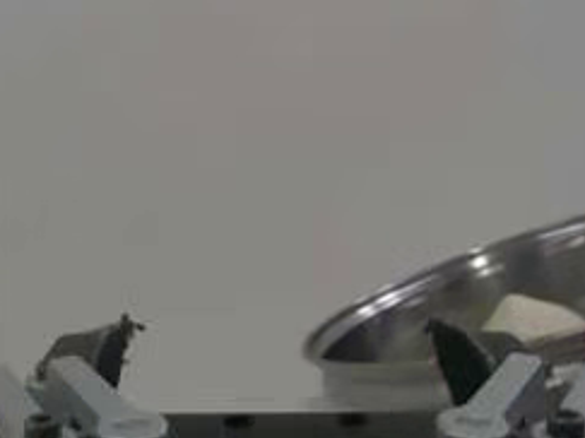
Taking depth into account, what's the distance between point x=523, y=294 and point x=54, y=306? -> around 0.381 m
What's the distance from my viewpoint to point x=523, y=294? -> around 0.514 m
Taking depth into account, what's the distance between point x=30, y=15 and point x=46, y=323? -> around 0.265 m
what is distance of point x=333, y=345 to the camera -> around 0.432 m
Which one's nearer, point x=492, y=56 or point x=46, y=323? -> point x=46, y=323
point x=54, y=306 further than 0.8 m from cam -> no
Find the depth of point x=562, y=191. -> around 0.799 m
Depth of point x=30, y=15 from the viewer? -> around 0.664 m
